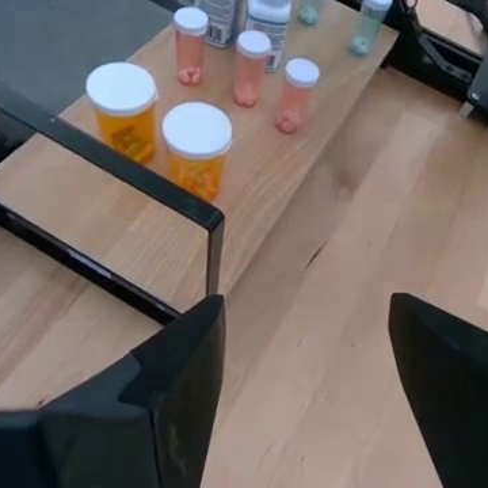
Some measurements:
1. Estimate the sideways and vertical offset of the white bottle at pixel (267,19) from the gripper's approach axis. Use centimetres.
Left 1.8cm, up 10.2cm
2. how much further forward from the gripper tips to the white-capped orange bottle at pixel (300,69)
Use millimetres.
Approx. 274mm
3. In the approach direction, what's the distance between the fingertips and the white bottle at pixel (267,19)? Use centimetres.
Approx. 32.4cm
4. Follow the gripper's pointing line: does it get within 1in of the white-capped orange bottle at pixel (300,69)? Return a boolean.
False
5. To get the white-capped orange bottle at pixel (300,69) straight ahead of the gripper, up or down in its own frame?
Up
